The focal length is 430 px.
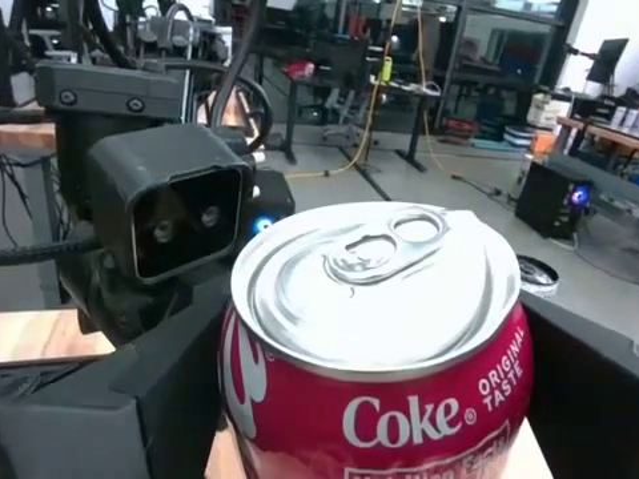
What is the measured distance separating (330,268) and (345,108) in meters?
4.60

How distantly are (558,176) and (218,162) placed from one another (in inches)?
135.72

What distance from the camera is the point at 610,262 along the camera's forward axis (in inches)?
112.28

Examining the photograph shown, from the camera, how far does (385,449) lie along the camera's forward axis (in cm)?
7.0

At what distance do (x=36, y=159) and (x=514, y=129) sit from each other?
4.81 m

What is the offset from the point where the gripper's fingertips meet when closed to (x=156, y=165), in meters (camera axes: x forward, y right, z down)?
(0.038, -0.069, -0.042)

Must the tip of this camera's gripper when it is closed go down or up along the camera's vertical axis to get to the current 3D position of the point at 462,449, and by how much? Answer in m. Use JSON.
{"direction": "down", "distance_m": 0.018}

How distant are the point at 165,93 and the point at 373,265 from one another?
0.16m

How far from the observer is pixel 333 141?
15.364ft

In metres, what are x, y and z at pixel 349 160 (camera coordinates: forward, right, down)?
(4.268, 0.300, -0.781)

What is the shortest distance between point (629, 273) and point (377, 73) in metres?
2.63

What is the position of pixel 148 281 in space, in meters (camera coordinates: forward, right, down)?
(0.162, -0.063, 0.015)

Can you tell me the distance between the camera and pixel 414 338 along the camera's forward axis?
7.3 cm

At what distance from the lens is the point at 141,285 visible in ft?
0.55

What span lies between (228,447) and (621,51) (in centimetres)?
387.2

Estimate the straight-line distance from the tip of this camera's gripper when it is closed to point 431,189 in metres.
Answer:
3.89

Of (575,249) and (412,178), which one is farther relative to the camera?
(412,178)

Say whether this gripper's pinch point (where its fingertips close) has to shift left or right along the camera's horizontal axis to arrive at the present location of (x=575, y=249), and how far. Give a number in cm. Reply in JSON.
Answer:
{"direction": "right", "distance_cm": 182.2}

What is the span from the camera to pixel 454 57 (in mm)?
4254

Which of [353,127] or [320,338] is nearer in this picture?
[320,338]

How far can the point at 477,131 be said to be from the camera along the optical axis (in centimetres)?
490.5

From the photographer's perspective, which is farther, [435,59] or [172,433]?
[435,59]

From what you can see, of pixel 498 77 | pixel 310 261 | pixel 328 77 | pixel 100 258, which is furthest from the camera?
pixel 498 77

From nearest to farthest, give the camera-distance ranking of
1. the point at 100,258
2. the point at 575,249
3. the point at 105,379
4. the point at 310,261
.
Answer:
the point at 105,379 < the point at 310,261 < the point at 100,258 < the point at 575,249

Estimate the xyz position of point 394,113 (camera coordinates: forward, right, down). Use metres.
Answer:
(4.686, 0.824, -1.371)

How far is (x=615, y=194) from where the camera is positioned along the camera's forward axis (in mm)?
2943

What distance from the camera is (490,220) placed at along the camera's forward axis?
3.36 m
